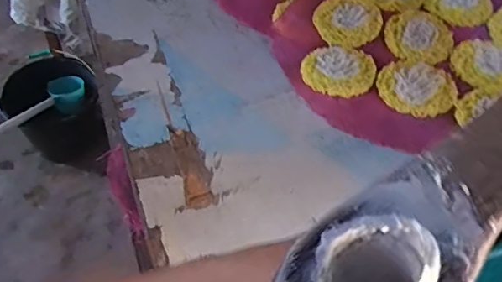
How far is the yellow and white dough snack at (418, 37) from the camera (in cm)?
60.2
